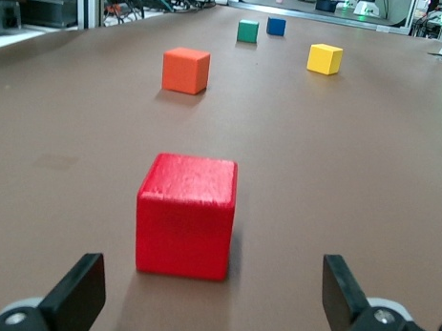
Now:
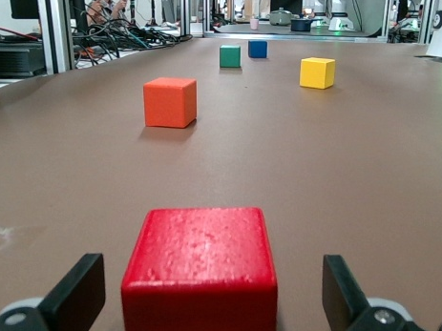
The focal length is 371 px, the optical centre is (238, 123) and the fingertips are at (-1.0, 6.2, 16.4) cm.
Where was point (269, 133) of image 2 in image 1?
[267, 109]
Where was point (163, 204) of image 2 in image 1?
[169, 151]
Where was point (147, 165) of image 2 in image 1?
[159, 122]
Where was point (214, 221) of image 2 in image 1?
[202, 166]
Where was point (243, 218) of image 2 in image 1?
[223, 167]
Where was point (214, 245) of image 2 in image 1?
[199, 180]
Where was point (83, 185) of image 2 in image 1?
[107, 131]
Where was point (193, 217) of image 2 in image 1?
[188, 161]
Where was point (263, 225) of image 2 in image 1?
[235, 174]
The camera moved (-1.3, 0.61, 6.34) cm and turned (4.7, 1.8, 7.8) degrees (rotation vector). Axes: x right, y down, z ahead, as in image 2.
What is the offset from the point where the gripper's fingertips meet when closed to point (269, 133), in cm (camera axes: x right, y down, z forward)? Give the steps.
Match in image 1: (267, 109)
Lens distortion: small
Corrected for the turn = (267, 109) rotated by (-4.7, -1.8, -7.8) degrees = (255, 136)
Parallax in x = 255 - 269 = -14 px
Pixels from centre = 255 - 238 = 17 px
Depth = (focal length * move right - pixels from centre * move ahead) / parallax = (371 * (-1.3) - 17 * 6.34) / (-14) = (-482.3 - 107.78) / (-14) = -590.08 / (-14) = 42.1 cm
Right of the camera = (x - centre x) * depth / focal length = (269 - 238) * 42.1 / 371 = 3.5 cm
Down from the camera = (y - centre y) * depth / focal length = (133 - 123) * 42.1 / 371 = 1.1 cm
From the fingertips = (right, down, depth) - fingertips = (3.5, 1.1, 42.1) - (-1.0, 6.2, 16.4) = (4.5, -5.1, 25.7) cm
Between the fingers? no
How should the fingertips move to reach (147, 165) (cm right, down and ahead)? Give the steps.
Match in image 1: (159, 122)
Lens distortion: small
Corrected for the turn = (159, 122) rotated by (-4.7, -1.8, -7.8) degrees = (149, 164)
Parallax in x = 149 - 147 = 2 px, too small to triangulate
Depth by eye ≈ 31.8 cm
Right of the camera = (x - centre x) * depth / focal length = (147 - 238) * 31.8 / 371 = -7.8 cm
Down from the camera = (y - centre y) * depth / focal length = (165 - 123) * 31.8 / 371 = 3.6 cm
From the fingertips = (right, down, depth) - fingertips = (-7.8, 3.6, 31.8) - (-1.0, 6.2, 16.4) = (-6.8, -2.6, 15.4) cm
Between the fingers? no
